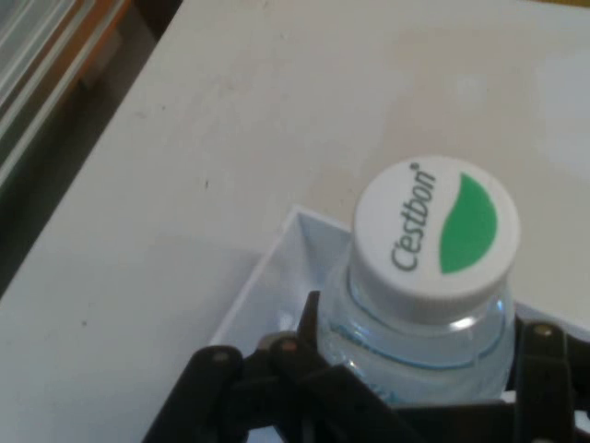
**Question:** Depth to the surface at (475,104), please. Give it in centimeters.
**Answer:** 36.0 centimeters

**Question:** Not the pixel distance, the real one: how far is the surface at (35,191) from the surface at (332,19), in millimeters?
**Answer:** 441 millimeters

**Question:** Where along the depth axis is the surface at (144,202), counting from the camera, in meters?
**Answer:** 0.367 meters

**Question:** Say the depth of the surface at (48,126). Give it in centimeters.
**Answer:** 59.4 centimeters

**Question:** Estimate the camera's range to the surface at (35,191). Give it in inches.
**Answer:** 26.5 inches

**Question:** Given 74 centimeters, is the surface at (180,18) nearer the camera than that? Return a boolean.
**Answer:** True

